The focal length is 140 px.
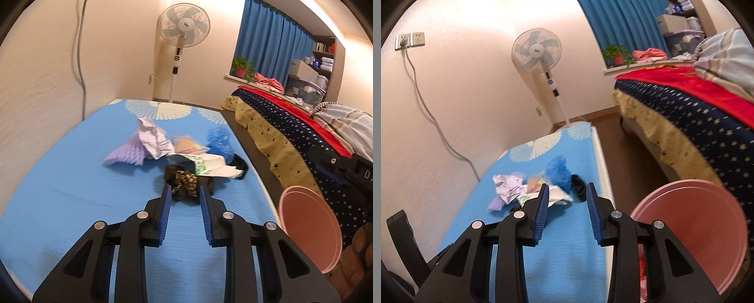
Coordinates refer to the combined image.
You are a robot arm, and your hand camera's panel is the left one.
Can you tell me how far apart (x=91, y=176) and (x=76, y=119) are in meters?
0.217

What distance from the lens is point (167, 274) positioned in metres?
0.113

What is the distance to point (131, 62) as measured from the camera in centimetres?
61.3

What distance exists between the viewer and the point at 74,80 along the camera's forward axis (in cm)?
24.4

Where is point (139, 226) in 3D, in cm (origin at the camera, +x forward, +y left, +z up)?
(7.2, 2.7, -4.3)

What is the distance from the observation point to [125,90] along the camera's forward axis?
2.093 ft

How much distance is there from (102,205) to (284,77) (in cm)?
281.9

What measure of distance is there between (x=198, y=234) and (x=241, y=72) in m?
1.898

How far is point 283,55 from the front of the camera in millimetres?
1603

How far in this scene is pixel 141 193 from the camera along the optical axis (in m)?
0.205

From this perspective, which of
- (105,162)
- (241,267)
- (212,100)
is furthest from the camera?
(212,100)

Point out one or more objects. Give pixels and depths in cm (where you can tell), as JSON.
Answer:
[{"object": "starred navy cover", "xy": [291, 140], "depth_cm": 43.3}, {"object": "dark patterned wrapper", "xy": [186, 183], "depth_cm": 19.6}, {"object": "blue plastic bag", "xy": [219, 142], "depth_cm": 28.4}, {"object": "white printed wrapper", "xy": [210, 165], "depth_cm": 22.3}, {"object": "purple foam sheet", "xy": [126, 155], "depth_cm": 22.9}, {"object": "standing fan", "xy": [184, 25]}]

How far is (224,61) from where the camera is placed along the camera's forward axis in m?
1.281

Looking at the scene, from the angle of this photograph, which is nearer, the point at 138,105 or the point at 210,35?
the point at 138,105

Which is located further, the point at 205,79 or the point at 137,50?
the point at 205,79

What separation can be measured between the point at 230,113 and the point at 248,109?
373 mm

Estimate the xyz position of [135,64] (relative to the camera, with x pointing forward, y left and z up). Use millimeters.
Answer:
(662, 291, 494)

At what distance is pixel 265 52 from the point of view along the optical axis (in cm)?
162.3
